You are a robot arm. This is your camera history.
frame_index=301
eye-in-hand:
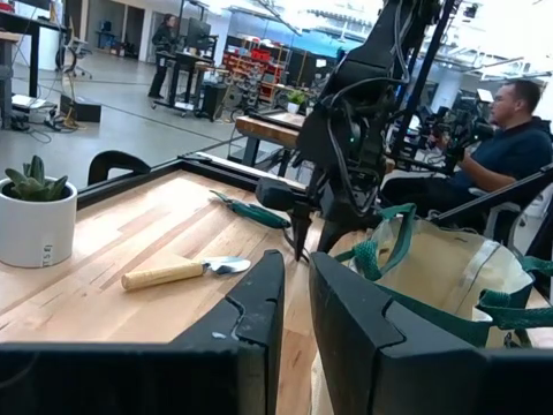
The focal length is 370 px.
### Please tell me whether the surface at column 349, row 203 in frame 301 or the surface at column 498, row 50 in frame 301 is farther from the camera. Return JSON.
{"result": "surface at column 498, row 50 in frame 301"}

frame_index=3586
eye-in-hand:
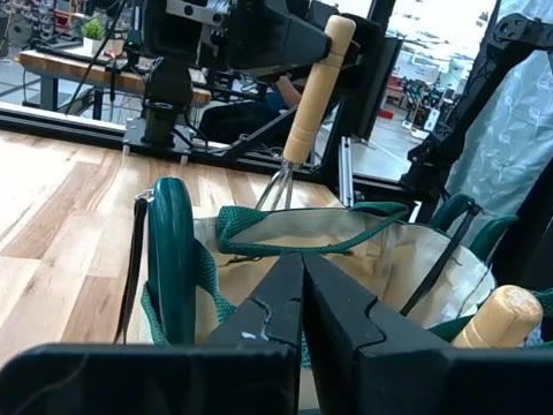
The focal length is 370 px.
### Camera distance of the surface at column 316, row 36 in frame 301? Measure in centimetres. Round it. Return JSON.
{"result_cm": 441}

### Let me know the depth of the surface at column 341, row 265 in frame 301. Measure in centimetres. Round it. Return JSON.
{"result_cm": 9}

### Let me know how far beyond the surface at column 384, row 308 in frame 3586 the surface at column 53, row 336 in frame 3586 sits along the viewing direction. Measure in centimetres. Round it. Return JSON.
{"result_cm": 23}

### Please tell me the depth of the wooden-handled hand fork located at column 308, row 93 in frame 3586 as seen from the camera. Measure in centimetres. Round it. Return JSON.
{"result_cm": 24}

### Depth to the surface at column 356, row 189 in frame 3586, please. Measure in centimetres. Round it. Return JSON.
{"result_cm": 93}

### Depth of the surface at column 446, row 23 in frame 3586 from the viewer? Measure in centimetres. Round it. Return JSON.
{"result_cm": 315}

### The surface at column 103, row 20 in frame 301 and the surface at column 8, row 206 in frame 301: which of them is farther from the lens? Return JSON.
{"result": "surface at column 103, row 20 in frame 301"}

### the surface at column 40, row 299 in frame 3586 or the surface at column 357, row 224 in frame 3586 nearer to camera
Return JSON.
{"result": "surface at column 357, row 224 in frame 3586"}

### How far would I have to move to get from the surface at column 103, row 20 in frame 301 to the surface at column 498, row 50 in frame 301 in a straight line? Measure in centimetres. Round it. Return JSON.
{"result_cm": 495}

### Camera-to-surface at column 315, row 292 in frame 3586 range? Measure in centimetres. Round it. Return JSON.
{"result_cm": 8}

